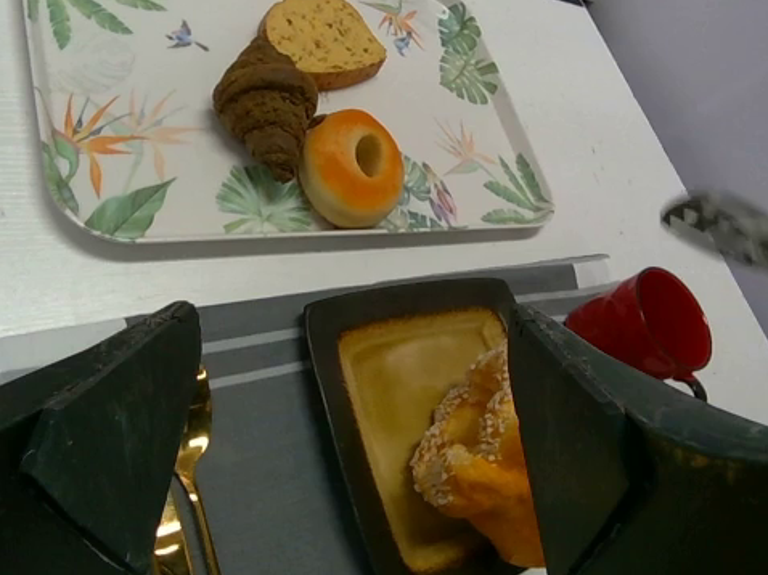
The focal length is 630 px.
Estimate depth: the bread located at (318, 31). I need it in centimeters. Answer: 52 centimeters.
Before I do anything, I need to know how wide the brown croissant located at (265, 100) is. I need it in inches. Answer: 3 inches.
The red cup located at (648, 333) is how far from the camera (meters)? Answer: 0.48 meters.
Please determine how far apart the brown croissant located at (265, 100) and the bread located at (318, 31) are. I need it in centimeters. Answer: 13 centimeters.
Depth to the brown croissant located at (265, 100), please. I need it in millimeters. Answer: 421 millimeters.
